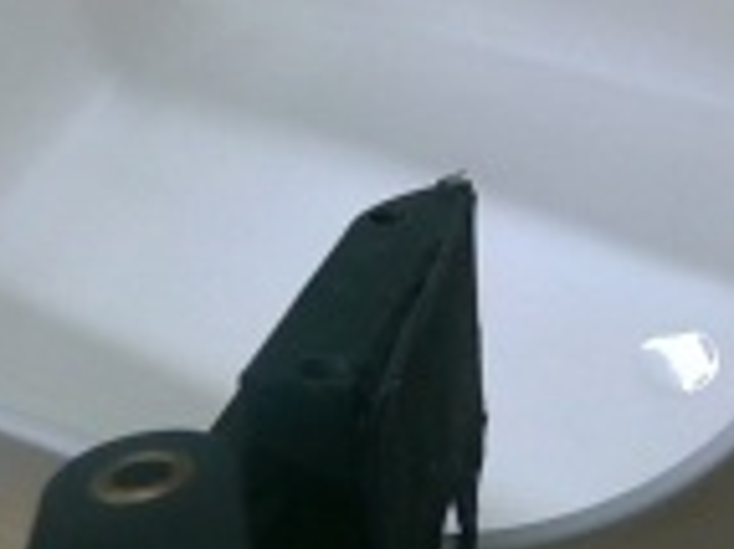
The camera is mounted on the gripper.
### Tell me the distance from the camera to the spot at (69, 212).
12.2 inches

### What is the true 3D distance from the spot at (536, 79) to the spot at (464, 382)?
8.3 inches

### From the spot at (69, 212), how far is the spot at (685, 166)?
6.2 inches

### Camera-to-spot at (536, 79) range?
11.2 inches

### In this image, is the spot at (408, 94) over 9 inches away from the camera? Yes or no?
Yes

